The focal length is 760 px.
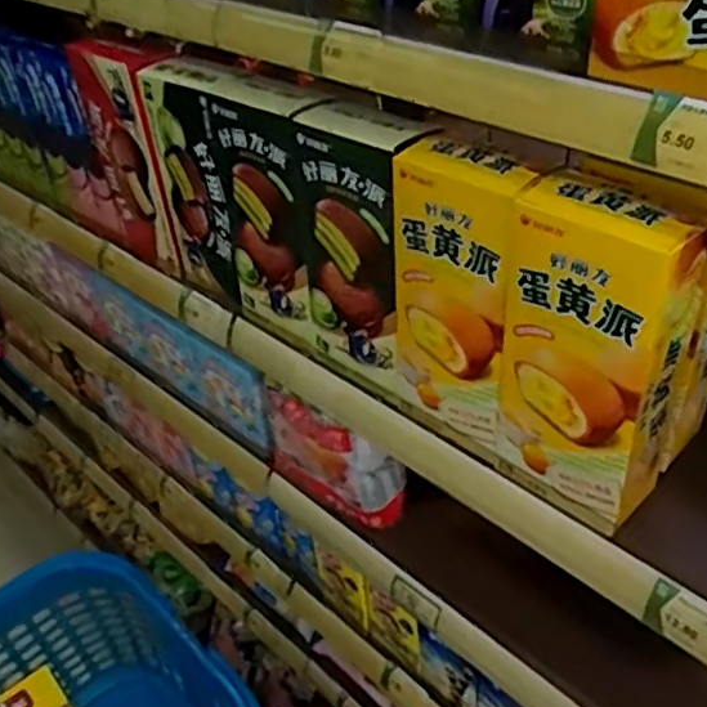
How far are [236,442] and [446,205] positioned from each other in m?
0.594

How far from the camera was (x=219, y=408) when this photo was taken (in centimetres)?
97.3

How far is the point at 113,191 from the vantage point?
879 mm

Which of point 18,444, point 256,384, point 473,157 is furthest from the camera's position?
point 18,444

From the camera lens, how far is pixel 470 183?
1.640 feet

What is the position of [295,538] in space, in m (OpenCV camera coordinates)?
(-0.081, 0.262, 1.087)

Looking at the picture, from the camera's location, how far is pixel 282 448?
0.917 meters

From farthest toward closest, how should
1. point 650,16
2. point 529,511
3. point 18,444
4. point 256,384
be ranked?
1. point 18,444
2. point 256,384
3. point 529,511
4. point 650,16

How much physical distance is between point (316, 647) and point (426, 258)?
871 millimetres

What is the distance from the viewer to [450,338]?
577 millimetres

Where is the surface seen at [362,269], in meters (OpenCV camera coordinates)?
(0.008, -0.069, 0.625)

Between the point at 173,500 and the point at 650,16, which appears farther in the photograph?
the point at 173,500

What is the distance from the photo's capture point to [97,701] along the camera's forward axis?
1096 mm

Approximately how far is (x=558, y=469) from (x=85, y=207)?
0.698 m

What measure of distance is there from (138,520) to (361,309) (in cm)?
112.3

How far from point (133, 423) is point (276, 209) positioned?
71.6 cm

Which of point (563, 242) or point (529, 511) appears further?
point (529, 511)

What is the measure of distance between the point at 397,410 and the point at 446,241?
0.200 metres

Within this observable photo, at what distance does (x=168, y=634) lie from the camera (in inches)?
44.30

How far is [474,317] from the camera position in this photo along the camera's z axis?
0.543 metres

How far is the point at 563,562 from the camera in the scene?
64.1 cm

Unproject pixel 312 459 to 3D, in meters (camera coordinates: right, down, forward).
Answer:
(-0.046, 0.119, 0.861)

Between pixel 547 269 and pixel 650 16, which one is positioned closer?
pixel 650 16
